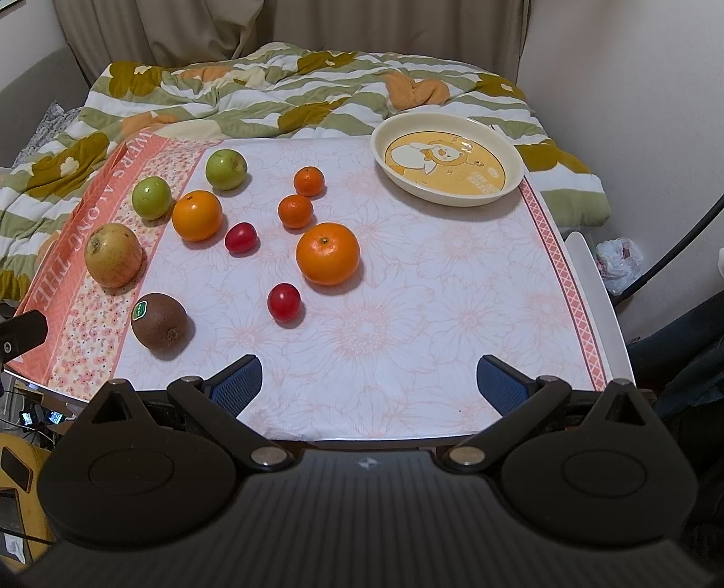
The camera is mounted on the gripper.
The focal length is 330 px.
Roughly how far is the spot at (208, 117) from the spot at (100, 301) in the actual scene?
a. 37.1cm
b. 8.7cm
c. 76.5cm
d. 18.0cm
c
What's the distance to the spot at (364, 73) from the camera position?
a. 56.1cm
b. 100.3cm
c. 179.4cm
b
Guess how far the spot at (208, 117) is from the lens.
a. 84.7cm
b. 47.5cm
a
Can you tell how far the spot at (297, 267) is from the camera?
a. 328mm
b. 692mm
a
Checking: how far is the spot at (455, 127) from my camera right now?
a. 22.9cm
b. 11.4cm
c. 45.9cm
c
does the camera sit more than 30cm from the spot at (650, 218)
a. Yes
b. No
a
